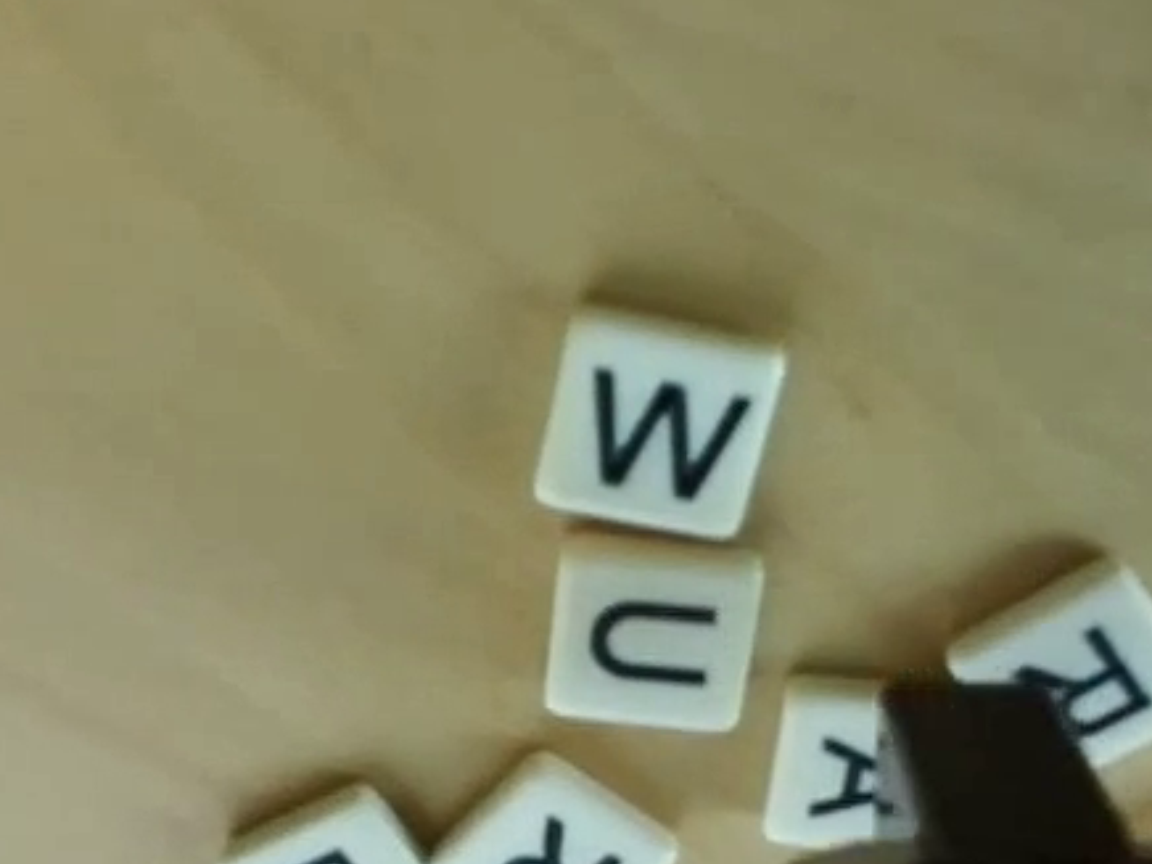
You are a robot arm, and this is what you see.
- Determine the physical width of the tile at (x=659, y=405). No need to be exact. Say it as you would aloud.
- Eighteen millimetres
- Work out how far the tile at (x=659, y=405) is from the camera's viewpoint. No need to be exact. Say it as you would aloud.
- One hundred sixty-five millimetres
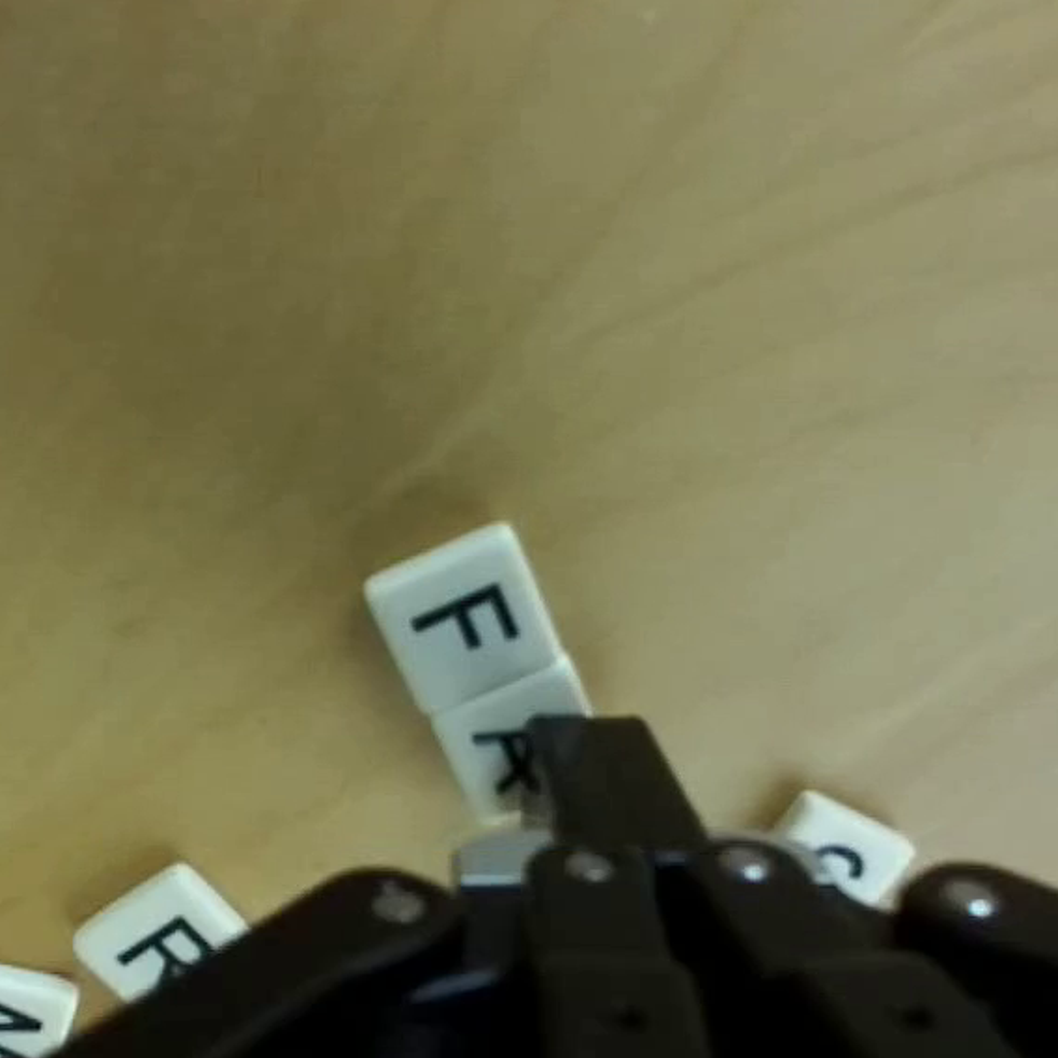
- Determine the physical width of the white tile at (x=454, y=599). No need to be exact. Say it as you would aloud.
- Eighteen millimetres
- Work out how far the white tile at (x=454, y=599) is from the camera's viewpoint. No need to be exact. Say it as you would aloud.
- One hundred fifty-nine millimetres
